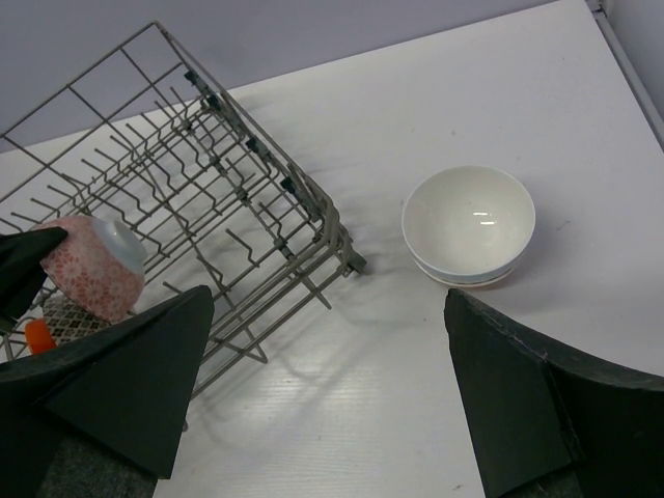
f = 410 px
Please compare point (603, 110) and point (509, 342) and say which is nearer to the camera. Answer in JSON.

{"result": "point (509, 342)"}

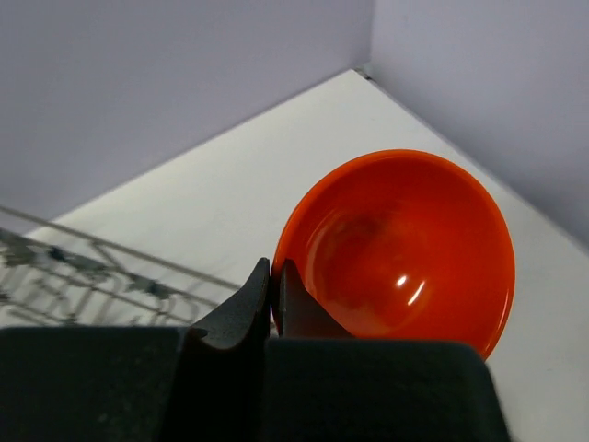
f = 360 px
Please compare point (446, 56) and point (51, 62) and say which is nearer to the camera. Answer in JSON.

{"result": "point (51, 62)"}

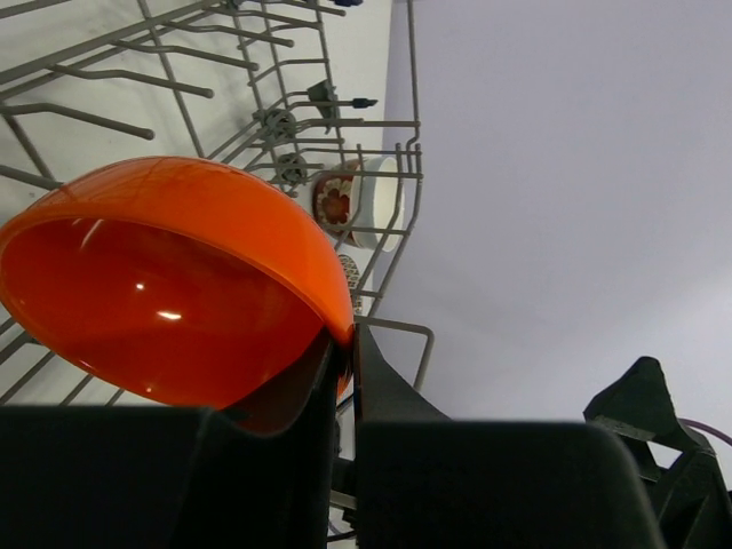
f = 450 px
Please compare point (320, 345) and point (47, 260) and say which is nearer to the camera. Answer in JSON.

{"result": "point (320, 345)"}

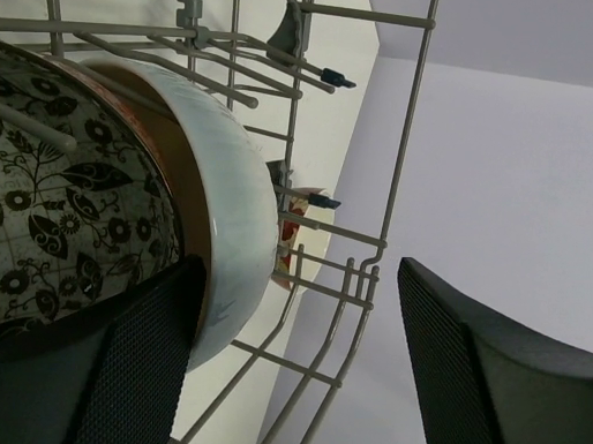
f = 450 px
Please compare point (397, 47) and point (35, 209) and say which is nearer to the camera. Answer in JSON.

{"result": "point (35, 209)"}

